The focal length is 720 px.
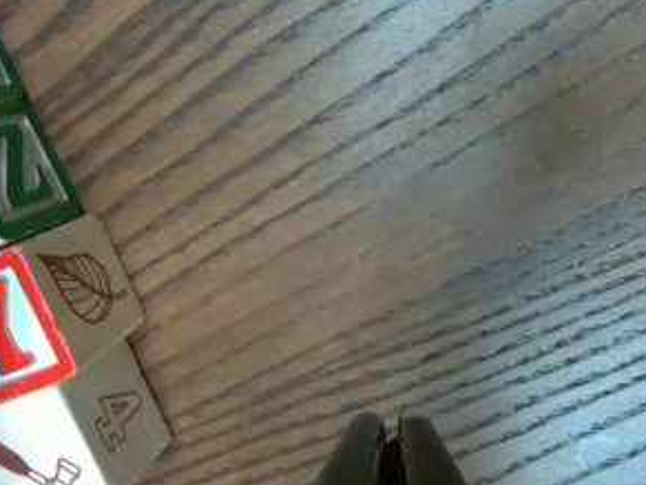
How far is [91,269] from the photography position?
0.172 meters

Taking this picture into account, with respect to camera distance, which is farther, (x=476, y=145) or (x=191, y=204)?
(x=191, y=204)

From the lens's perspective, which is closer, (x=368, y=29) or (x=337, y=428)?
(x=368, y=29)

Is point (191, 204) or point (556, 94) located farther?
point (191, 204)

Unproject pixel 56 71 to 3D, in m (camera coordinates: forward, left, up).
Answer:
(0.174, 0.063, 0.041)

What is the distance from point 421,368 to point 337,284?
0.028 meters

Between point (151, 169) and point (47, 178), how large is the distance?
2.3 centimetres

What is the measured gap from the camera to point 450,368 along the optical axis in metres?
0.168

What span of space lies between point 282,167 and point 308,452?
7.2 cm

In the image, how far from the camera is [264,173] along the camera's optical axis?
168 mm

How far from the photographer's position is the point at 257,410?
184mm

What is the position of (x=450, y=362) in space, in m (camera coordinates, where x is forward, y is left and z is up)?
(0.168, -0.030, -0.028)

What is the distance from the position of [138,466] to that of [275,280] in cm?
5.3

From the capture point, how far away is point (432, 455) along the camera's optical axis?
80mm

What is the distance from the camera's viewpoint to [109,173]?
0.581ft

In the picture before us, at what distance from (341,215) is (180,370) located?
5.9cm

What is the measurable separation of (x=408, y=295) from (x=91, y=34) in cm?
9.5

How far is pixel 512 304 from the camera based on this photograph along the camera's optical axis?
0.161 meters

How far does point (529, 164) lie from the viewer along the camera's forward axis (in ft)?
0.499

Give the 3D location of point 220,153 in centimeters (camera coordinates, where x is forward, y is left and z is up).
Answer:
(16.9, 2.3, 2.1)

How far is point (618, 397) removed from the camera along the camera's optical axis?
0.160 metres
